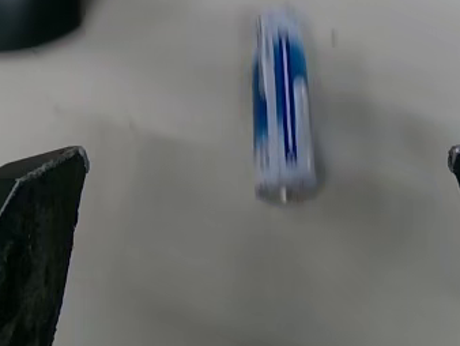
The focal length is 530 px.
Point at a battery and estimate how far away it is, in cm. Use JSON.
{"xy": [281, 97], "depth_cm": 12.9}
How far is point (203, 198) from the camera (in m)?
0.12
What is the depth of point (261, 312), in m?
0.11
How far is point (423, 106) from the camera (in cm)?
13.2
